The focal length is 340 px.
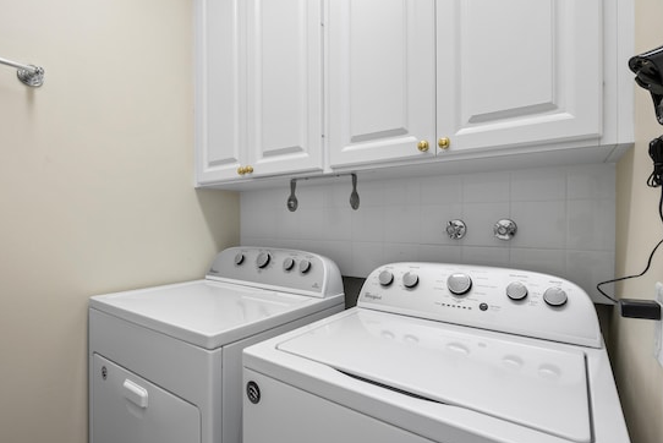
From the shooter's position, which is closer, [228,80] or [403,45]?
[403,45]

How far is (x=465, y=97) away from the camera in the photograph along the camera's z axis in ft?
3.20

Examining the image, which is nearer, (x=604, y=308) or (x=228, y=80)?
(x=604, y=308)

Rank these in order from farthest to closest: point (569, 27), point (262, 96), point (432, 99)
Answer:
point (262, 96) > point (432, 99) > point (569, 27)

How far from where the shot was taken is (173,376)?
3.19 feet

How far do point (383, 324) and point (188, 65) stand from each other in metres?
1.50

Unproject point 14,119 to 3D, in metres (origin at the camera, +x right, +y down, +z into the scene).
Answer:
(-1.09, -0.35, 1.16)

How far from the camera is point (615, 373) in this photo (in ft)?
3.44

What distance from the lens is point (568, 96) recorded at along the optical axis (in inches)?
33.6

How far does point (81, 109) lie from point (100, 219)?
433 mm

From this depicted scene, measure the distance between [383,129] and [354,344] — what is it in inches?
26.0

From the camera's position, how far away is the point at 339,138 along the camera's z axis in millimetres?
1203

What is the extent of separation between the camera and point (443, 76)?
1.00 metres

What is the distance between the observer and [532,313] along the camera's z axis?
96 centimetres

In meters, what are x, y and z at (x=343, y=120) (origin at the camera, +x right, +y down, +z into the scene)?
(0.04, -0.35, 1.19)

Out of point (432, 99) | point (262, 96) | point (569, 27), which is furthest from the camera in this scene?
point (262, 96)

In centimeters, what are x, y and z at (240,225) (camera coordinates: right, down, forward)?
(-52, 2, 194)

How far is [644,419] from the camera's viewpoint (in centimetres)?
70

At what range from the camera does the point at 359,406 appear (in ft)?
2.09

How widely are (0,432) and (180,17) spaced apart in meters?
1.80

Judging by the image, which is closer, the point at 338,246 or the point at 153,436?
the point at 153,436

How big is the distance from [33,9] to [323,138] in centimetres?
112

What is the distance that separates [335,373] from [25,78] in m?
1.42
